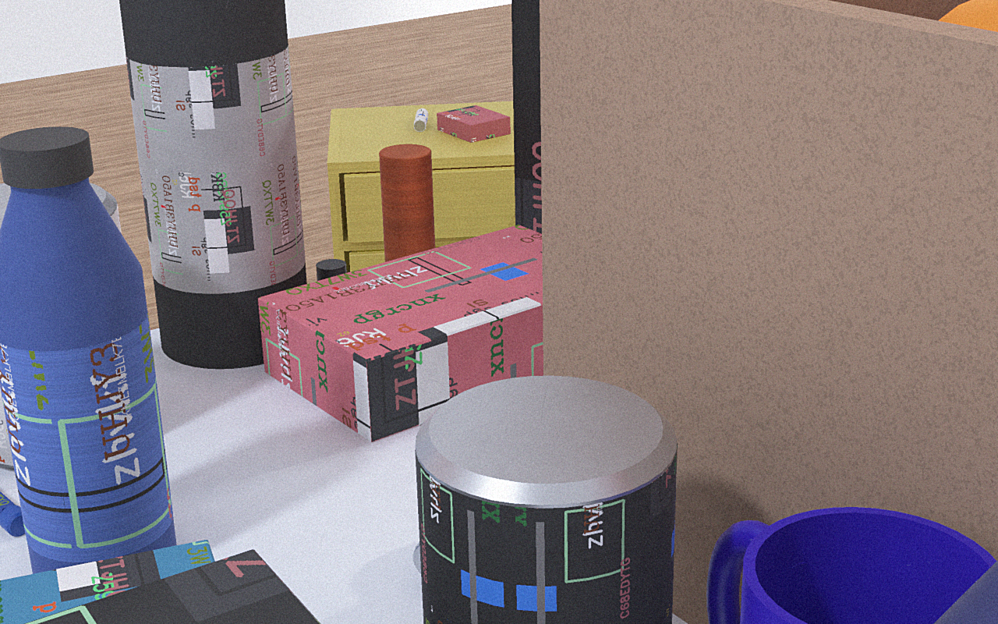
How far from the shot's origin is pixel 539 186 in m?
0.791

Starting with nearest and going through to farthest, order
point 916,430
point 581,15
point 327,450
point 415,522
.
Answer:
1. point 916,430
2. point 581,15
3. point 415,522
4. point 327,450

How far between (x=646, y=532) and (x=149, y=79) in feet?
1.226

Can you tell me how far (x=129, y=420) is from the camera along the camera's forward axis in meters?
0.512

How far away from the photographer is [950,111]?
36.2 cm

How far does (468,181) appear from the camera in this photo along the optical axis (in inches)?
78.00

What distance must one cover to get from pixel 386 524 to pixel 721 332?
0.596ft

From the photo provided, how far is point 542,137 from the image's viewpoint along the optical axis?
507 millimetres

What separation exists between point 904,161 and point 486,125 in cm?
169.1

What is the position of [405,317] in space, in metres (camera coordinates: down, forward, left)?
(0.003, 0.661, 0.043)

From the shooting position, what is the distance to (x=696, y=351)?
46.6cm

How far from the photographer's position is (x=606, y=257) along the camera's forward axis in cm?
49.3

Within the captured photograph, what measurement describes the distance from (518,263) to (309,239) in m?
2.724

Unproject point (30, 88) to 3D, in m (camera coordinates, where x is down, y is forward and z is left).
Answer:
(-0.748, 4.841, 1.567)

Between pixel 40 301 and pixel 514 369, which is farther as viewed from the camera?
pixel 514 369

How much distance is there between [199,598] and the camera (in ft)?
1.264

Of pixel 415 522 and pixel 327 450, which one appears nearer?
pixel 415 522
